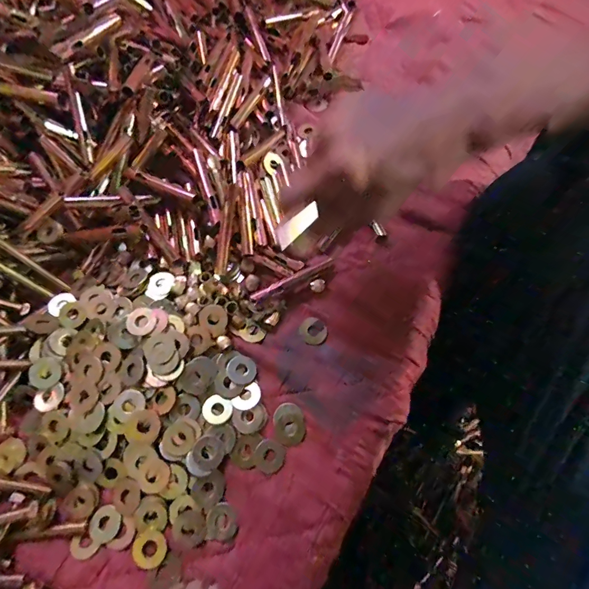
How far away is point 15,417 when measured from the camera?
31.2cm

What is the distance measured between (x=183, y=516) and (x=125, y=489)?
0.05 m

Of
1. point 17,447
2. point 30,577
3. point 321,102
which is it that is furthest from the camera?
point 321,102

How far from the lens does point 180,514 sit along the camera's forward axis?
285 mm

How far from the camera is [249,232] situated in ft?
1.16

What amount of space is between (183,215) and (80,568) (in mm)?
297

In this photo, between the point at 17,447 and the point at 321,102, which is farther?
the point at 321,102

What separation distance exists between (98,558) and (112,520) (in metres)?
0.02

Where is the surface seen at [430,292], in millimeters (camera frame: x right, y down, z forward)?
(127, -2, 351)

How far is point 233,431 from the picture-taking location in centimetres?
30.3

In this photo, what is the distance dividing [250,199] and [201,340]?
142 millimetres

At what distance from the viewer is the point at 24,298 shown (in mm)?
354

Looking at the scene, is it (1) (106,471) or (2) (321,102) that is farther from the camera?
(2) (321,102)

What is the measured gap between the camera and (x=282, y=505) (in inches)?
11.37

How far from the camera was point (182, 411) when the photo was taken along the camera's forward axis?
0.999 ft

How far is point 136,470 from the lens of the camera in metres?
0.29

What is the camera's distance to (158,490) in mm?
287

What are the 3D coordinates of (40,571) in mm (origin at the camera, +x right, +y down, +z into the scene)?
(-182, 199, 269)

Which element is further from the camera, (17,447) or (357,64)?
(357,64)

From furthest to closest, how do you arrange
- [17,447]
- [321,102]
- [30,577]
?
1. [321,102]
2. [17,447]
3. [30,577]

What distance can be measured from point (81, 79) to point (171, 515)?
38.2 centimetres

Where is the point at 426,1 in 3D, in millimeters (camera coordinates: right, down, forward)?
(166, -370, 472)

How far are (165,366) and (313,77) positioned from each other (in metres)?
0.36
